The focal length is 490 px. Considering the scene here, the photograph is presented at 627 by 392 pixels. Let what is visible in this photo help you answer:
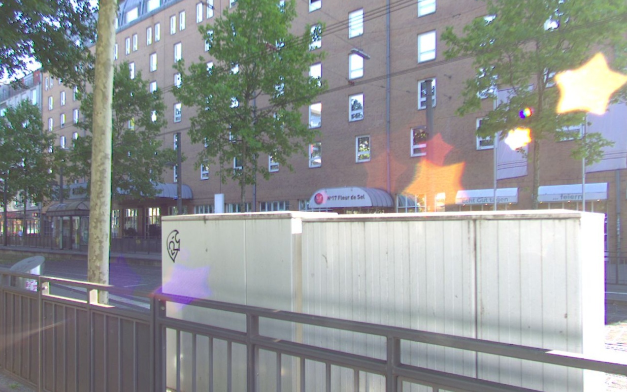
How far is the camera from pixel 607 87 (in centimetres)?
1276

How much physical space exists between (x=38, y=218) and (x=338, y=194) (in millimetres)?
49249

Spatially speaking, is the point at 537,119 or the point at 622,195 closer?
the point at 537,119

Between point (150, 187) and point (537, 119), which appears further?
point (150, 187)

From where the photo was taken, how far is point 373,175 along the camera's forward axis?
32572 mm

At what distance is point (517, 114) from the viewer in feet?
44.3

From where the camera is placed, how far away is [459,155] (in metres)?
29.5

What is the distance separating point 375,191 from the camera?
31.1m

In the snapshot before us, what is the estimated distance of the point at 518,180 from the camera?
90.5ft

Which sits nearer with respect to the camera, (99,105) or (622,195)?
(99,105)

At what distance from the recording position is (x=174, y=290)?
12602 millimetres

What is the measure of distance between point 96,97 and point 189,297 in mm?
8263

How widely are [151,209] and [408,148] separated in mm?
27027

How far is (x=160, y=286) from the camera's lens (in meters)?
13.7

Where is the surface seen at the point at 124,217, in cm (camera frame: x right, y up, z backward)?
(-2008, -221, -4999)

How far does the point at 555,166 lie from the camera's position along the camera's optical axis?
2655cm

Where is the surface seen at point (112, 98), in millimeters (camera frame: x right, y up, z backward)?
(-1770, 841, -4178)

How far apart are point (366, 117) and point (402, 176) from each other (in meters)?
4.63

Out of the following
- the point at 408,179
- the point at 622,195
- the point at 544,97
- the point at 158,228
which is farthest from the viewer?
the point at 408,179

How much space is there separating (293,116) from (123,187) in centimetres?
1663

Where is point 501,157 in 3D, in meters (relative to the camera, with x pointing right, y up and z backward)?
(8.30, 1.65, -23.51)

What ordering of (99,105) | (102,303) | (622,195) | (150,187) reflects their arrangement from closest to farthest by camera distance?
(99,105), (102,303), (622,195), (150,187)

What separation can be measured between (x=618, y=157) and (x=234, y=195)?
2638 cm
